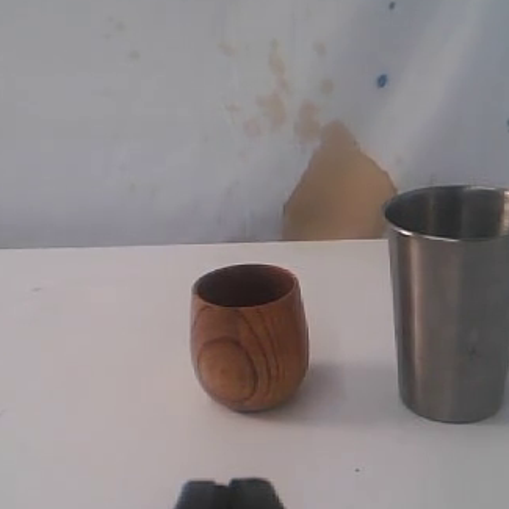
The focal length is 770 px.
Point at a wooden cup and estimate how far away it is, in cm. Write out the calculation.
Pixel: (248, 337)
Opposite edges: (191, 339), (307, 339)
Apparent size = 307 - 191 = 116 px
Physical size: about 6.8 cm
Distance = focal length * physical size / apparent size = 770 * 6.8 / 116 = 45.1 cm
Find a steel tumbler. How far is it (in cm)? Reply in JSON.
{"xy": [465, 306], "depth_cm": 39.7}
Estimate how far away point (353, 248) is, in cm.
70.7
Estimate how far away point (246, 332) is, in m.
0.428
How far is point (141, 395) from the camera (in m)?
0.495
